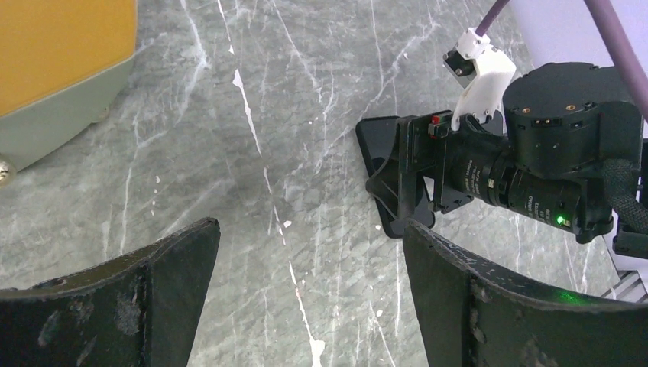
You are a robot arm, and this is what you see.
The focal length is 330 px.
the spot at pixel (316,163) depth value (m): 0.37
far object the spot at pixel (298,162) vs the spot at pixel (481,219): spot at pixel (481,219)
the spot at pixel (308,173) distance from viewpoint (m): 0.37
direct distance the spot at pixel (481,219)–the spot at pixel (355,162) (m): 0.21
